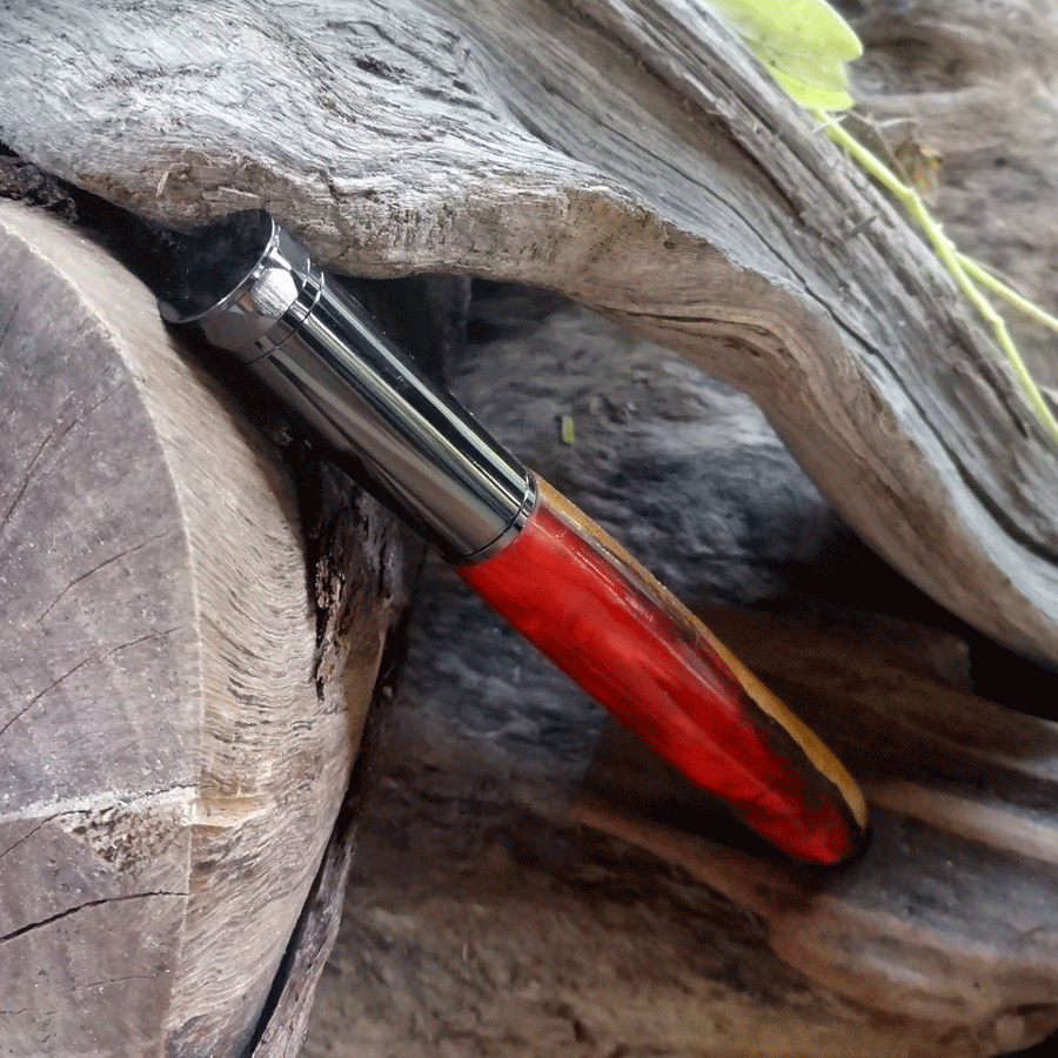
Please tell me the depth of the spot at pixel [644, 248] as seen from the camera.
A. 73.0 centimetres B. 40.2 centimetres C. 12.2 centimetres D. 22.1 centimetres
D.
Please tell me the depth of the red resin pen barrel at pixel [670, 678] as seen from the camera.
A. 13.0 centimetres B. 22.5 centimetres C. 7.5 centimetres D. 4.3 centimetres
B.
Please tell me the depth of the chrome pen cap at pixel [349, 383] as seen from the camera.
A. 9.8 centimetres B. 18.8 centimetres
B.
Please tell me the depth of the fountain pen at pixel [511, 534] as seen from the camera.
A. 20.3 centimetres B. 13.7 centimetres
A.
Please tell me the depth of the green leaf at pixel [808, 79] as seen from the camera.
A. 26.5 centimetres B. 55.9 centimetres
A.
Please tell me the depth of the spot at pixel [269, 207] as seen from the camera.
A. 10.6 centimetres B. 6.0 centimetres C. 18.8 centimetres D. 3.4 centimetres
C.
